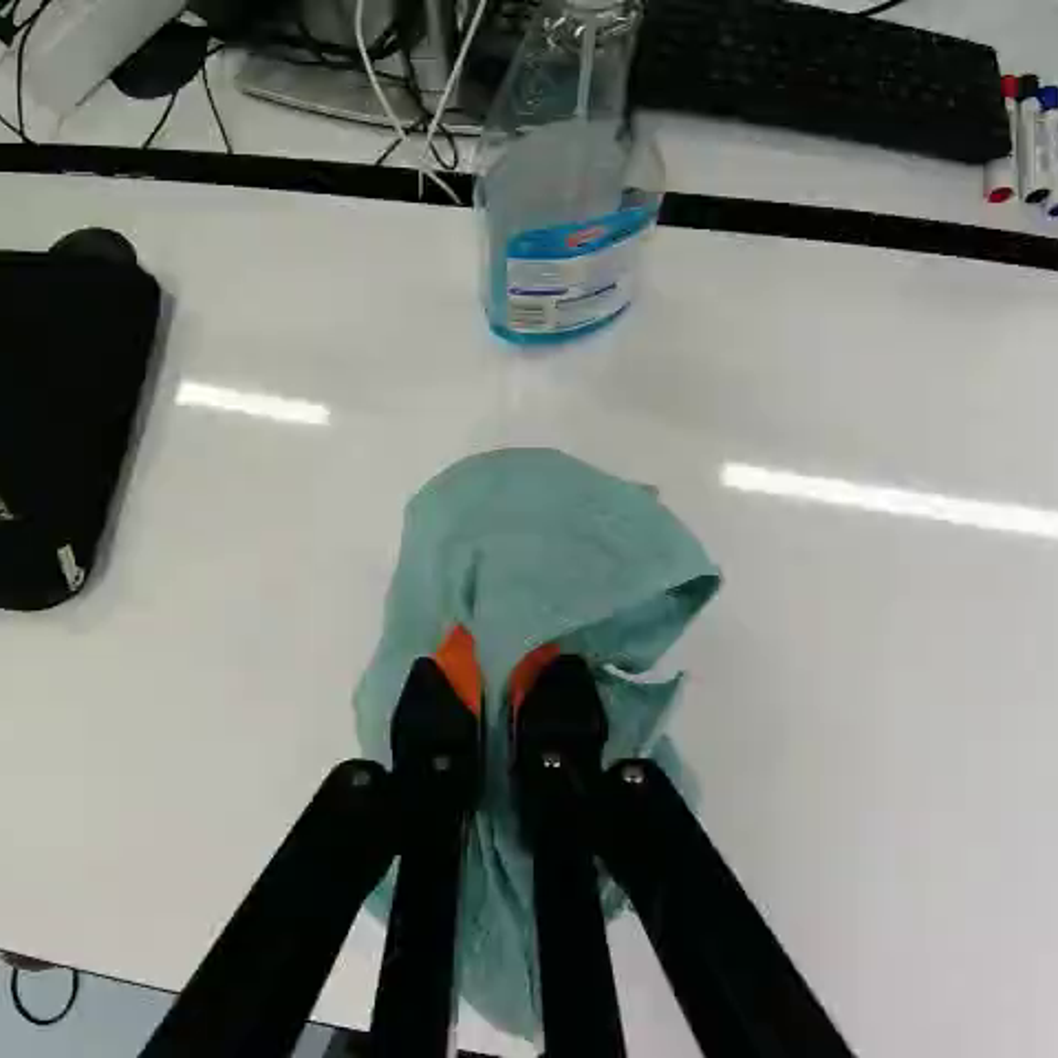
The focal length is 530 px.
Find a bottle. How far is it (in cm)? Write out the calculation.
Location: (571, 175)
Endpoints: (479, 171), (662, 171)
Size in pixels = 662 - 479 = 183 px
Physical size ≈ 10.1 cm
Depth = focal length * physical size / size in pixels = 530 * 10.1 / 183 = 29.3 cm
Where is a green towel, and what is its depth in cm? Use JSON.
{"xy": [532, 549], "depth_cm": 14.3}
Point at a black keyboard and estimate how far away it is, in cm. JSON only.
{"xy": [783, 65], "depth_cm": 40.1}
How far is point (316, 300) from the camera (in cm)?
40.1
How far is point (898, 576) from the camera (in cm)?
36.4
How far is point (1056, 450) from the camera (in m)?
0.377
